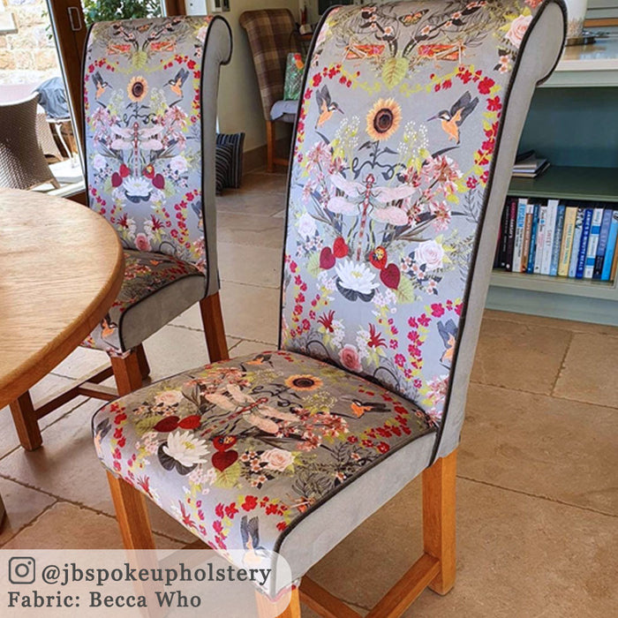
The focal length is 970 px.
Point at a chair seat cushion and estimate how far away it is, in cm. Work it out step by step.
Pixel: (252, 443)
Endpoints: (101, 459), (429, 425)
Apparent size = sqrt((429 - 101)**2 + (459 - 425)**2) = 330 px
Real size ~ 58.5 cm
Distance from the camera = focal length * real size / apparent size = 970 * 58.5 / 330 = 172.0 cm
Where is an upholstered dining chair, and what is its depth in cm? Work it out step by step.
Pixel: (149, 186)
Endpoints: (128, 391), (174, 17)
Apparent size = sqrt((174 - 128)**2 + (391 - 17)**2) = 377 px
Real size ~ 91.2 cm
Distance from the camera = focal length * real size / apparent size = 970 * 91.2 / 377 = 234.7 cm
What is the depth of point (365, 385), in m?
1.85
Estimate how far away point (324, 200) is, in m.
1.85
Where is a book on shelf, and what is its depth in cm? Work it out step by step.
Pixel: (519, 236)
Endpoints: (516, 272), (522, 199)
Apparent size = sqrt((522 - 516)**2 + (272 - 199)**2) = 73 px
Real size ~ 22.3 cm
Distance from the camera = focal length * real size / apparent size = 970 * 22.3 / 73 = 296.3 cm
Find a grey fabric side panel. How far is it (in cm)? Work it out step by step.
Pixel: (507, 152)
Endpoints: (440, 455), (549, 7)
Apparent size = sqrt((549 - 440)**2 + (455 - 7)**2) = 461 px
Real size ~ 79.1 cm
Distance from the camera = focal length * real size / apparent size = 970 * 79.1 / 461 = 166.4 cm
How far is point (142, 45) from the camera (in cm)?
232.3
